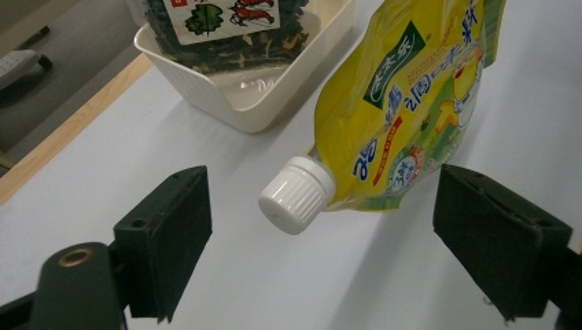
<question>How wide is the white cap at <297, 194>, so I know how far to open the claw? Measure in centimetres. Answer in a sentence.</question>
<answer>The width across the white cap at <297, 194> works out to 1.9 cm.</answer>
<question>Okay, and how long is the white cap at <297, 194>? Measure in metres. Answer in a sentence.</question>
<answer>Judging from the image, the white cap at <297, 194> is about 0.026 m long.</answer>
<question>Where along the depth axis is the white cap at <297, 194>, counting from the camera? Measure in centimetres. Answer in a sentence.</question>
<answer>The distance between the lens and the white cap at <297, 194> is 9.9 cm.</answer>
